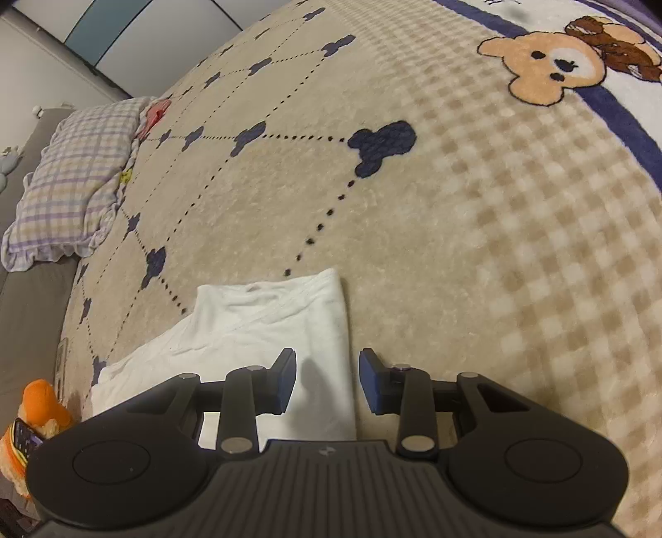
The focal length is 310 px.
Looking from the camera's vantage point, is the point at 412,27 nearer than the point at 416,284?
No

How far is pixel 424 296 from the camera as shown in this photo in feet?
0.556

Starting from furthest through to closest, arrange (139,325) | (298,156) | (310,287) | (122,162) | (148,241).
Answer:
1. (122,162)
2. (148,241)
3. (139,325)
4. (298,156)
5. (310,287)

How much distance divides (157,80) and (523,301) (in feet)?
6.358

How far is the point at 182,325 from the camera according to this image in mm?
257

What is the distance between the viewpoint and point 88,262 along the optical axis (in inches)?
24.36

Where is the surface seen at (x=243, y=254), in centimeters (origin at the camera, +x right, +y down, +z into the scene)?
(-7.3, -2.3, 26.3)

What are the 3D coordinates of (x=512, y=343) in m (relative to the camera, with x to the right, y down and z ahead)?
(0.094, 0.032, 0.133)

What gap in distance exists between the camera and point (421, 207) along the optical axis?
0.627ft

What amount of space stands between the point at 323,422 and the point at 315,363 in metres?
0.036

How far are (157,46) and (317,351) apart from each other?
182.6 centimetres

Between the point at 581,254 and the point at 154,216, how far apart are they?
521 millimetres

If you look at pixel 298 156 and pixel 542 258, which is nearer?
pixel 542 258

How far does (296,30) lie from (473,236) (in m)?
0.653

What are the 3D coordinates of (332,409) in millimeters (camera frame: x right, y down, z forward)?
(4, 72, 161)

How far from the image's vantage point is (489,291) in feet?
0.492

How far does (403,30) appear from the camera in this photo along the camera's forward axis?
299 mm

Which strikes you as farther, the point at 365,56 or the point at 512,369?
the point at 365,56

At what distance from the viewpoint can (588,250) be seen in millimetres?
123

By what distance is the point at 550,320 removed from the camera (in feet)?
0.413

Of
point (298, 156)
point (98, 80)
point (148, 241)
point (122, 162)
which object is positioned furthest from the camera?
point (98, 80)

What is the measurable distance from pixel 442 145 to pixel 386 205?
64mm

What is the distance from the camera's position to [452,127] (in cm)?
20.1
